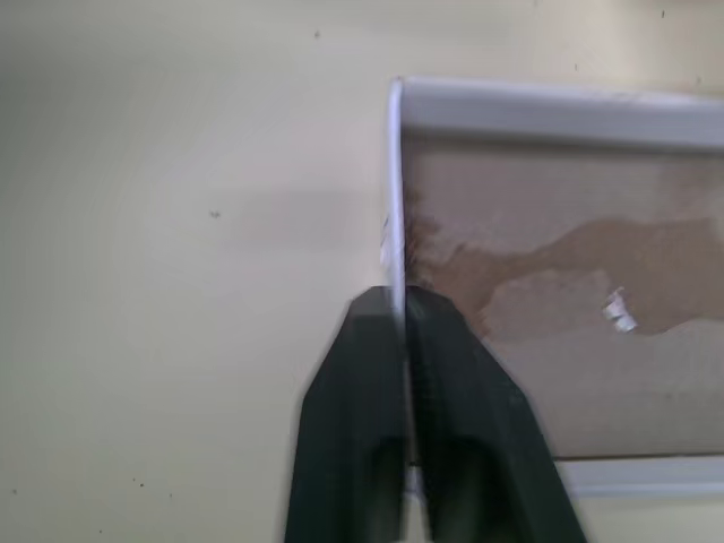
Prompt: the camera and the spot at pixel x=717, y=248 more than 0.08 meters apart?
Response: yes

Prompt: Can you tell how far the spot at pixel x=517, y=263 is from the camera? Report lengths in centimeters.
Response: approx. 11.3 centimeters

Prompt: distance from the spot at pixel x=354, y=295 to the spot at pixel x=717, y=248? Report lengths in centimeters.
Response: approx. 10.1 centimeters

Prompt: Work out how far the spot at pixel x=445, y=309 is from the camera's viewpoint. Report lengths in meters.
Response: approx. 0.080 meters

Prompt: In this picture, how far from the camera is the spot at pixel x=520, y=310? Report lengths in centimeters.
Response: approx. 11.2 centimeters

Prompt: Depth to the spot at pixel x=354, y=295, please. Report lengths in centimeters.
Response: approx. 11.8 centimeters

